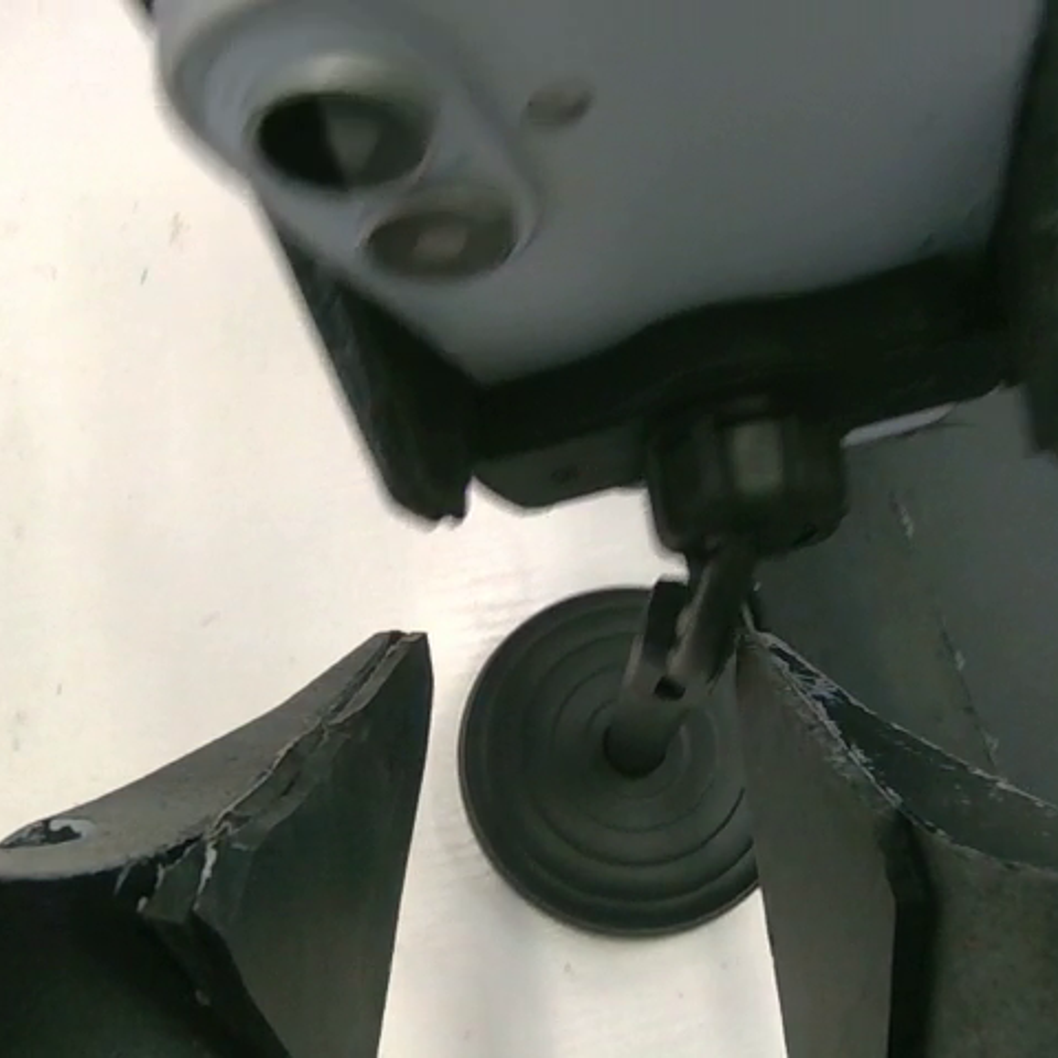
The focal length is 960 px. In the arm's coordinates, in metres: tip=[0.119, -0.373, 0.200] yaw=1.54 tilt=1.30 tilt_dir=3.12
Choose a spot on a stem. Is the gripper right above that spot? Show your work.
Stem: pixel (675, 662)
Going straight down, the gripper lands at: (591, 817)
Gap right in the image: about 0.015 m
Gap up in the image: about 0.002 m
Image right, in the arm's axes = (cos(yaw), sin(yaw)) = (cos(1.54), sin(1.54)) = (0.031, 1.000)
Image up, in the arm's axes = (-sin(yaw), cos(yaw)) = (-1.000, 0.031)
Move = gap right * image right + gap up * image up = 0.015 * (0.031, 1.000) + 0.002 * (-1.000, 0.031) = (-0.002, 0.015) m
New position = tip + move = (0.119, -0.373) + (-0.002, 0.015) = (0.117, -0.358) m
Distance to move = sqrt((-0.002)^2 + 0.015^2) = 0.015 m
Lined up (within 0.02 m)? 0.015 < 0.02, so yes
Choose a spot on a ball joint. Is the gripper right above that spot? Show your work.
Ball joint: pixel (739, 463)
Going straight down, the gripper lands at: (591, 817)
Gap right in the image: about 0.020 m
Gap up in the image: about 0.017 m
Image right, in the arm's axes = (cos(yaw), sin(yaw)) = (cos(1.54), sin(1.54)) = (0.031, 1.000)
Image up, in the arm's axes = (-sin(yaw), cos(yaw)) = (-1.000, 0.031)
Move = gap right * image right + gap up * image up = 0.020 * (0.031, 1.000) + 0.017 * (-1.000, 0.031) = (-0.016, 0.021) m
New position = tip + move = (0.119, -0.373) + (-0.016, 0.021) = (0.103, -0.352) m
Distance to move = sqrt((-0.016)^2 + 0.021^2) = 0.026 m
Lined up (within 0.02 m)? 0.026 >= 0.02, so no
